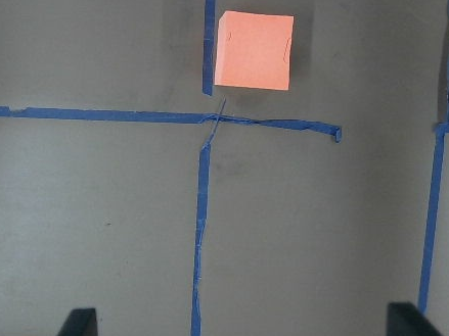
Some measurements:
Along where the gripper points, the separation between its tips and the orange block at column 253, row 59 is 25.6 centimeters.
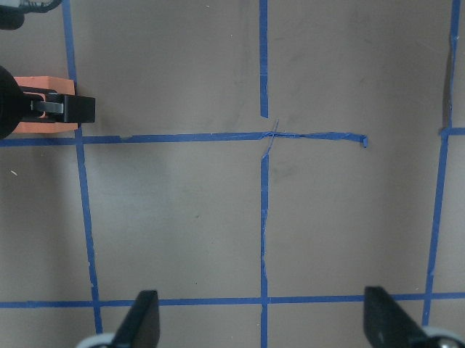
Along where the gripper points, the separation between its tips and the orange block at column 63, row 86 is 25.7 centimeters.
